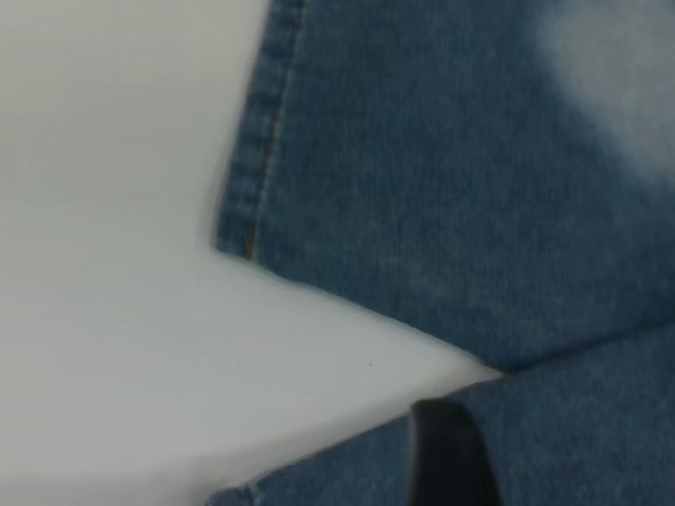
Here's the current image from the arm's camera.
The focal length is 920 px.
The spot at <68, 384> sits 33.5 cm from the camera.
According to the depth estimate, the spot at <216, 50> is 39.2 cm from the camera.
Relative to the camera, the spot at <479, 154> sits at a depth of 39.8 cm.
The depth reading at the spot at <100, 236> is 35.5 cm.
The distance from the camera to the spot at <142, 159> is 36.9 cm.
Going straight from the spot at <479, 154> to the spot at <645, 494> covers 15.0 cm.
